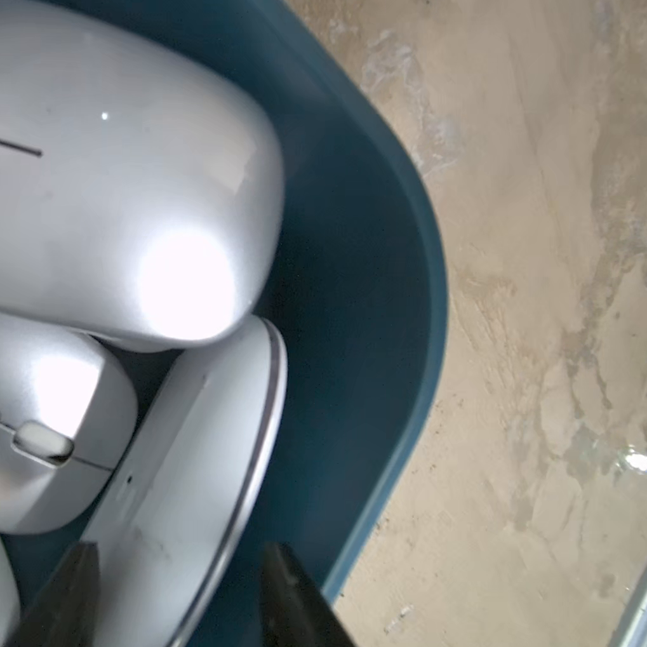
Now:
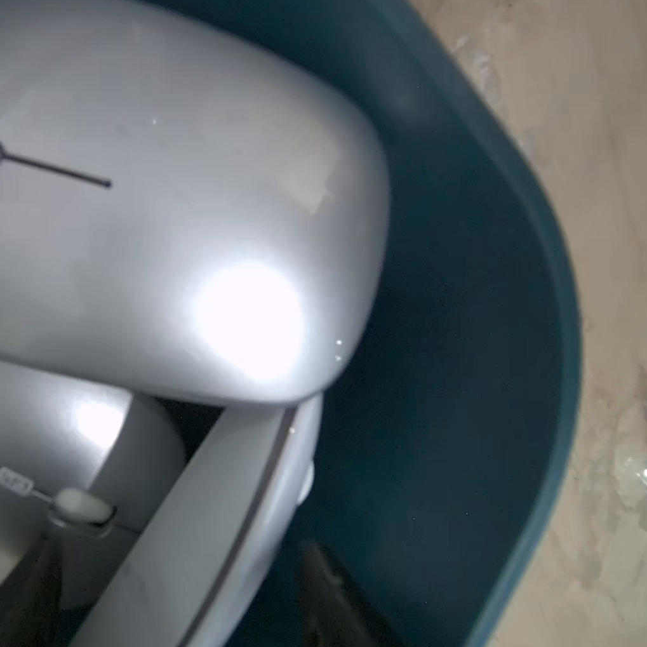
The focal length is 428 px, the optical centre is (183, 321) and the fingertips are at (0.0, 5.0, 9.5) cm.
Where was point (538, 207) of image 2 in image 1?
[410, 181]
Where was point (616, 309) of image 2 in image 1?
[537, 275]
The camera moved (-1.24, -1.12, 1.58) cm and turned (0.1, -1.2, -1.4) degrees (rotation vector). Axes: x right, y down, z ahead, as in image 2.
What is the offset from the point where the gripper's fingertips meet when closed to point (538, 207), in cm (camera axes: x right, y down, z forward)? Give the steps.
Match in image 1: (410, 181)
Lens distortion: small
Corrected for the turn = (410, 181) rotated by (-0.1, 1.2, 1.4) degrees = (425, 186)
Disparity in x = 425 - 538 = -113 px
Pixels from centre = 425 - 183 = 242 px
Depth = (focal length * move right - pixels from centre * move ahead) / disparity = (428 * (-1.24) - 242 * 1.58) / (-113) = (-530.72 - 382.36) / (-113) = -913.08 / (-113) = 8.1 cm
Right of the camera ≈ 6.7 cm
Down from the camera ≈ -2.0 cm
From the fingertips = (right, down, depth) - fingertips = (6.7, -2.0, 8.1) - (0.0, 5.0, 9.5) = (6.7, -7.0, -1.4) cm
Would closing now pinch that exact spot? no
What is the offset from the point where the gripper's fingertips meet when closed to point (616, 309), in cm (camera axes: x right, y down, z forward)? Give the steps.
Match in image 1: (537, 275)
Lens distortion: small
Corrected for the turn = (537, 275) rotated by (-0.1, 1.2, 1.4) degrees = (553, 284)
Disparity in x = 553 - 616 = -63 px
Pixels from centre = 553 - 183 = 370 px
Depth = (focal length * move right - pixels from centre * move ahead) / disparity = (428 * (-1.24) - 370 * 1.58) / (-63) = (-530.72 - 584.6) / (-63) = -1115.32 / (-63) = 17.7 cm
Right of the camera = (x - centre x) * depth / focal length = (616 - 183) * 17.7 / 428 = 17.9 cm
Down from the camera = (y - centre y) * depth / focal length = (309 - 321) * 17.7 / 428 = -0.5 cm
From the fingertips = (right, down, depth) - fingertips = (17.9, -0.5, 17.7) - (0.0, 5.0, 9.5) = (17.9, -5.5, 8.2) cm
Would closing now pinch that exact spot? no
